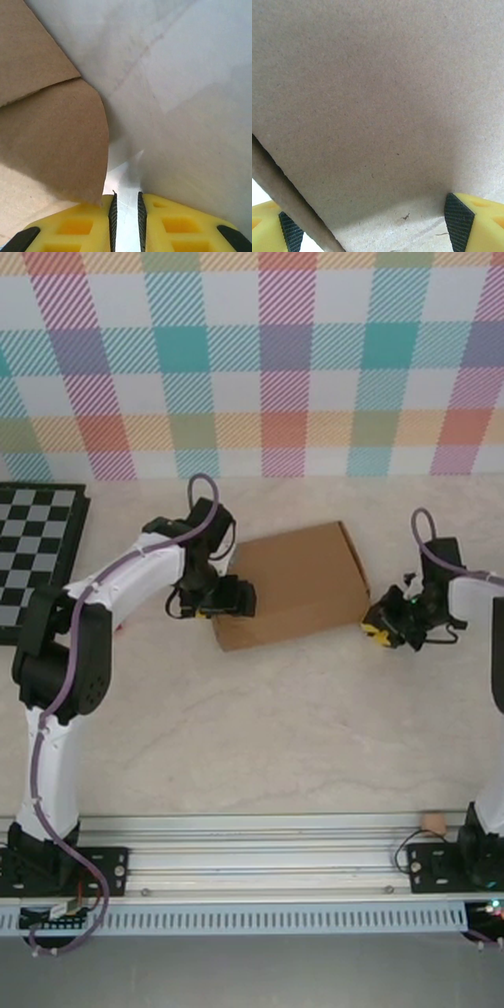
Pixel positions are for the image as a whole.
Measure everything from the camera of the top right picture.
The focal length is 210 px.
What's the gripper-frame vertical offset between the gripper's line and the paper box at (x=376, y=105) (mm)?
up 50 mm
